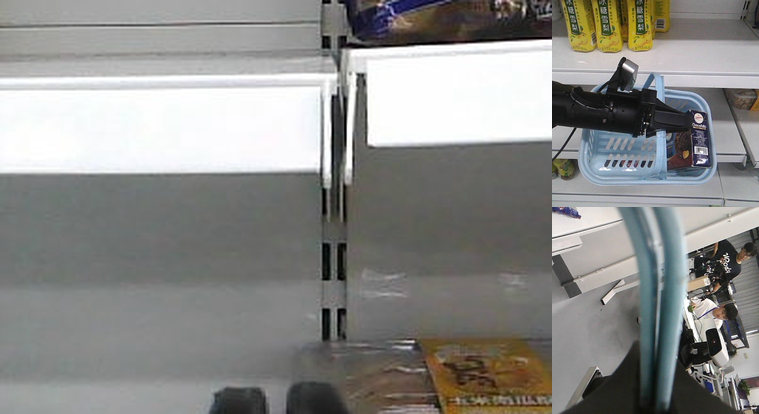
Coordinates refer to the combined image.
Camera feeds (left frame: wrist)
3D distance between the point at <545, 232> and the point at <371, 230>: 4.7 inches
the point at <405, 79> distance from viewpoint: 11.4 inches
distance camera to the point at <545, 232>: 25.6 inches
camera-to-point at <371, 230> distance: 25.8 inches
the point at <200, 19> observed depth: 25.1 inches
